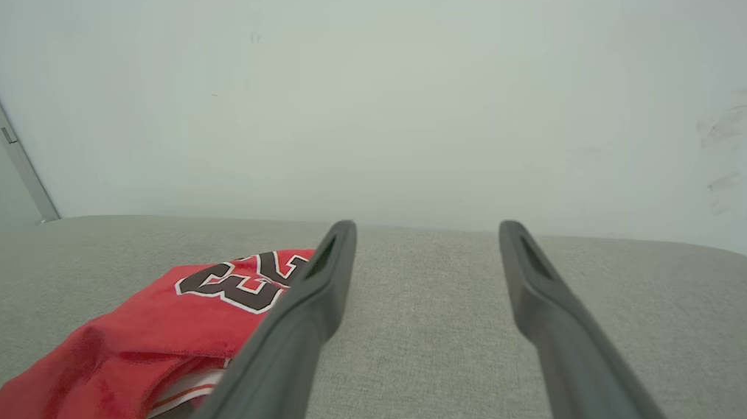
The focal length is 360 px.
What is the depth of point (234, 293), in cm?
25.8
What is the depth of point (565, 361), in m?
0.067
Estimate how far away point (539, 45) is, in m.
0.520
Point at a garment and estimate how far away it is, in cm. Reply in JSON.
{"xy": [140, 360], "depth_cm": 21.6}
